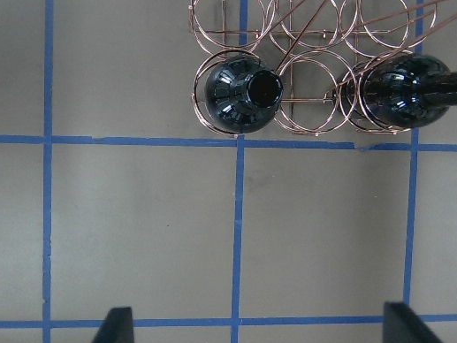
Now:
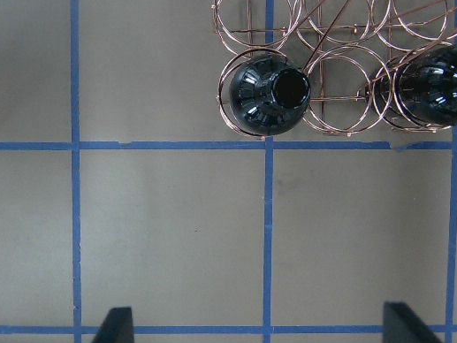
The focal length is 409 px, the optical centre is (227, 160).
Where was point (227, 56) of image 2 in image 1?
[202, 55]
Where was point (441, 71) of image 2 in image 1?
[402, 77]
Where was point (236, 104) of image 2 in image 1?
[211, 103]
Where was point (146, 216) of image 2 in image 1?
[118, 210]
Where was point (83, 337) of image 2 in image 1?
[52, 331]
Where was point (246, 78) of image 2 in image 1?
[221, 77]
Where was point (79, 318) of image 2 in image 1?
[49, 312]
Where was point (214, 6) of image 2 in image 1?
[191, 7]
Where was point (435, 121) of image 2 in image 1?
[396, 124]
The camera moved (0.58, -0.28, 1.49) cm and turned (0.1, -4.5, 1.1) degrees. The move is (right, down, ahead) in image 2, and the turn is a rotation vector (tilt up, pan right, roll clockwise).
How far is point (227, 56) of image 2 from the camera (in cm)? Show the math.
In image 1: (202, 55)
Lens distortion: small
Corrected for the turn = (202, 55) rotated by (-0.1, 4.5, -1.1) degrees = (232, 56)
Parallax in x = 232 - 227 = 5 px, too small to triangulate
Depth by eye: about 50.8 cm
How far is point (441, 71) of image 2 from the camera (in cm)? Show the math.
In image 1: (402, 77)
Lens distortion: small
Corrected for the turn = (402, 77) rotated by (-0.1, 4.5, -1.1) degrees = (440, 71)
Parallax in x = 440 - 441 = -1 px, too small to triangulate
Depth by eye: about 35.0 cm
